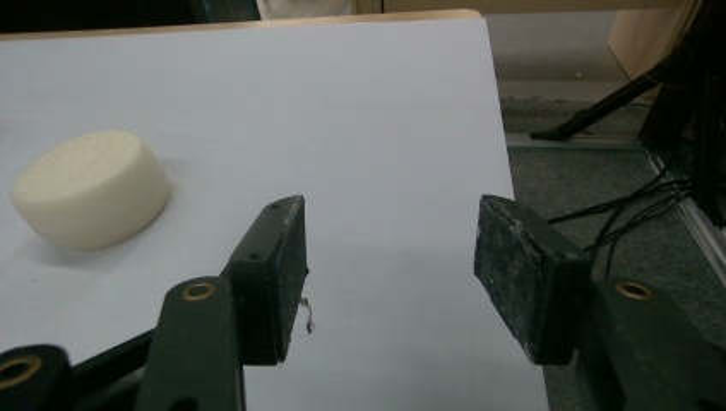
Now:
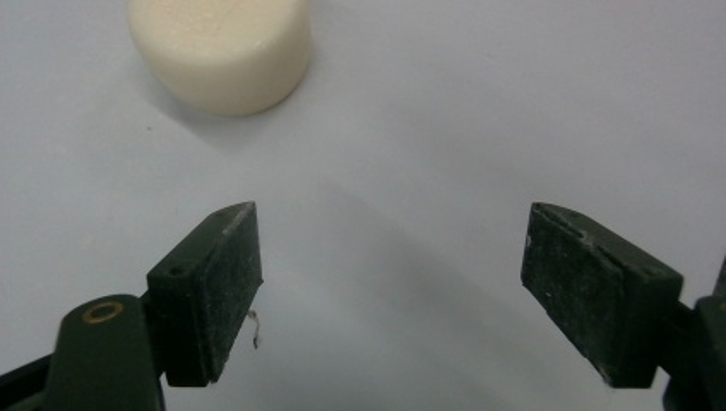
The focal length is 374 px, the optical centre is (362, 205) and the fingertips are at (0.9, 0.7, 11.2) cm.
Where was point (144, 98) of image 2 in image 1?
[32, 262]
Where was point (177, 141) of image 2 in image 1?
[59, 279]
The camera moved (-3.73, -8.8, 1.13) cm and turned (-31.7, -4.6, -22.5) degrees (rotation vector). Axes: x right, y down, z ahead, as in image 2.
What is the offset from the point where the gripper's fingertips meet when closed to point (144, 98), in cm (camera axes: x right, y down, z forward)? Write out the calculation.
Same point in image 1: (32, 262)
Lens distortion: small
Without the rotation = (32, 262) rotated by (31.7, 4.6, 22.5) degrees = (77, -92)
Parallax in y = -92 - 98 = -190 px
Pixels from centre = -92 - 205 = -297 px
Depth = (focal length * move down - pixels from centre * move ahead) / parallax = (374 * (-8.8) - (-297) * 1.13) / (-190) = (-3291.2 - (-335.61)) / (-190) = -2955.59 / (-190) = 15.6 cm
Right of the camera = (x - centre x) * depth / focal length = (144 - 362) * 15.6 / 374 = -9.1 cm
Down from the camera = (y - centre y) * depth / focal length = (98 - 205) * 15.6 / 374 = -4.5 cm
From the fingertips = (right, down, depth) - fingertips = (-9.1, -4.5, 15.6) - (0.9, 0.7, 11.2) = (-10.0, -5.2, 4.4) cm
Between the fingers? no
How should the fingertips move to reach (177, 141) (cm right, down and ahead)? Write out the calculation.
Same point in image 1: (59, 279)
Lens distortion: small
Without the rotation = (59, 279) rotated by (31.7, 4.6, 22.5) degrees = (106, -58)
Parallax in y = -58 - 141 = -199 px
Pixels from centre = -58 - 205 = -263 px
Depth = (focal length * move down - pixels from centre * move ahead) / parallax = (374 * (-8.8) - (-263) * 1.13) / (-199) = (-3291.2 - (-297.19)) / (-199) = -2994.01 / (-199) = 15.0 cm
Right of the camera = (x - centre x) * depth / focal length = (177 - 362) * 15.0 / 374 = -7.4 cm
Down from the camera = (y - centre y) * depth / focal length = (141 - 205) * 15.0 / 374 = -2.6 cm
From the fingertips = (right, down, depth) - fingertips = (-7.4, -2.6, 15.0) - (0.9, 0.7, 11.2) = (-8.3, -3.3, 3.8) cm
Between the fingers? no
